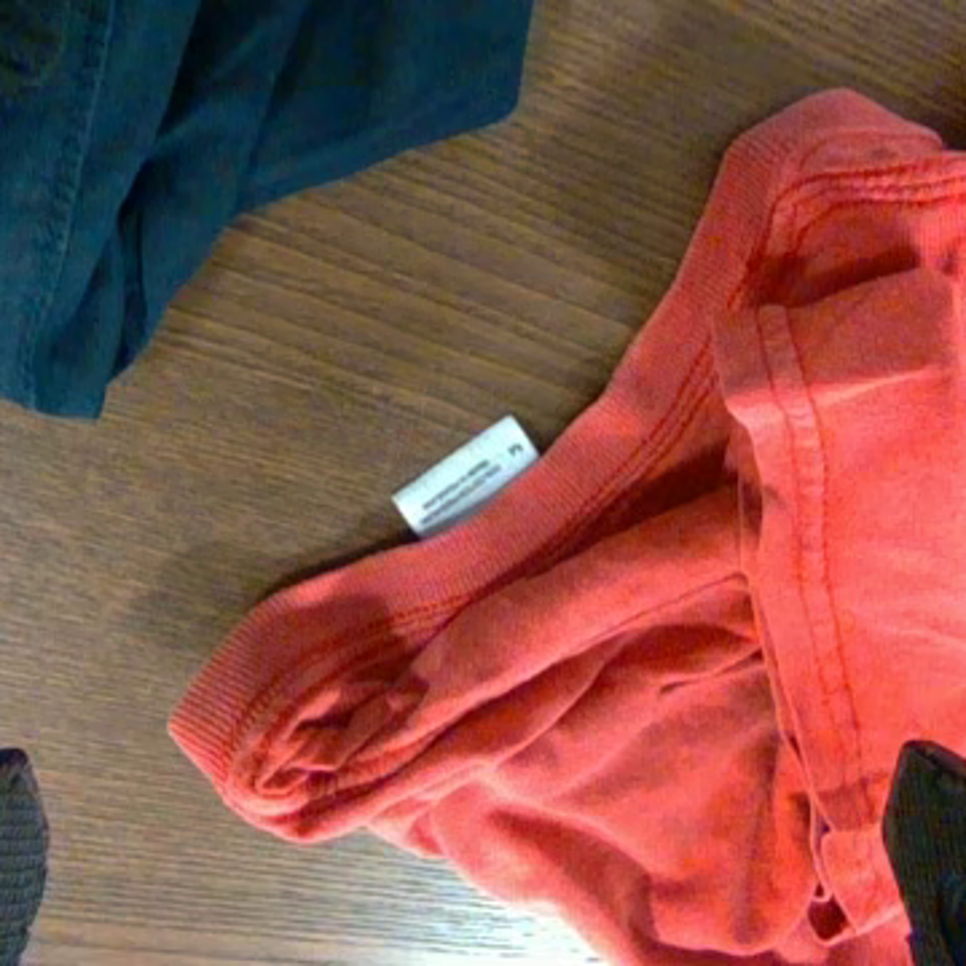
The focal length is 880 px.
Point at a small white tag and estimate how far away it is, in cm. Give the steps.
Location: (473, 473)
Endpoints: (409, 520), (525, 438)
Apparent span = √((525 − 409)² + (520 − 438)²) = 142 px
Real span ≈ 3.2 cm
Distance = focal length × real span ÷ apparent span = 880 × 3.2 ÷ 142 = 19.8 cm
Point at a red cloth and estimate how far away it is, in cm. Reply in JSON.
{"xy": [927, 505], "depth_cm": 17.0}
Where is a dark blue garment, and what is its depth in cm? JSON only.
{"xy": [138, 116], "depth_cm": 13.8}
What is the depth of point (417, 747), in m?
0.195
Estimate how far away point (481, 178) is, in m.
0.183
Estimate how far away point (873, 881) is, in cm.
21.4
